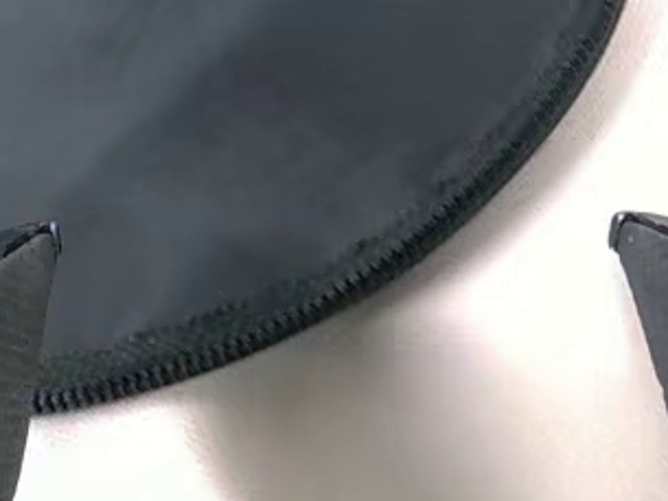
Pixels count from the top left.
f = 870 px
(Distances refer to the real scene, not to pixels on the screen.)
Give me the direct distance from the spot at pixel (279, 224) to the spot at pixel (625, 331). ~47 millimetres
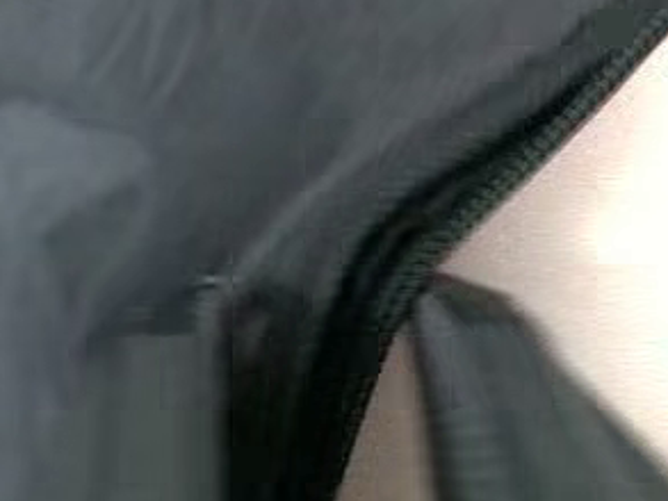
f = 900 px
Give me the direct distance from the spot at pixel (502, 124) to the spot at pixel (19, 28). ~69 millimetres
